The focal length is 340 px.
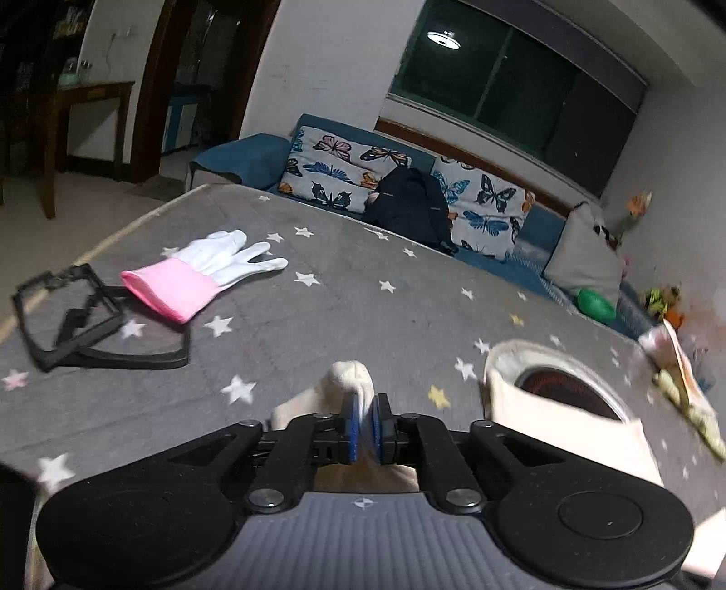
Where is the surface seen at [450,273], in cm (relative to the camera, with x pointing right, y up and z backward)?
(13.1, 6.8, -50.9)

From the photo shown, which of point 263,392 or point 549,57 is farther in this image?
point 549,57

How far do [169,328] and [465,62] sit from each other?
2787 mm

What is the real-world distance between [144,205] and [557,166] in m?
3.18

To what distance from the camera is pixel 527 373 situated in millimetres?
371

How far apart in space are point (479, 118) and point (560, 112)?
75.6 cm

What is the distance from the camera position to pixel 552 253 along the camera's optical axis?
1.87m

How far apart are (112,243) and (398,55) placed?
1.89m

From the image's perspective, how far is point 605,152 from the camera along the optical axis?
219.1cm

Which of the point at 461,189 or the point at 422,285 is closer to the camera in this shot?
the point at 422,285

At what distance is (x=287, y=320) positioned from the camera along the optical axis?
0.30 metres

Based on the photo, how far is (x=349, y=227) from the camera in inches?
20.49

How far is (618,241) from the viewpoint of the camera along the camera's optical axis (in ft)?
7.00

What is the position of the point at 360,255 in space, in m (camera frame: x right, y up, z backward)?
(-0.007, 0.084, -0.451)

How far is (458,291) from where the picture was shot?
1.546 ft

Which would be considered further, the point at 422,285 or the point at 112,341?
the point at 422,285

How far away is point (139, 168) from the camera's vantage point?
6.134ft

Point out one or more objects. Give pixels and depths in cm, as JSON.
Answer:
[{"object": "black bag", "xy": [408, 204], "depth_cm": 145.9}, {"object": "pink cuff", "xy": [173, 287], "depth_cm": 24.8}, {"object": "grey star-patterned table", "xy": [317, 326], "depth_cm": 30.5}]
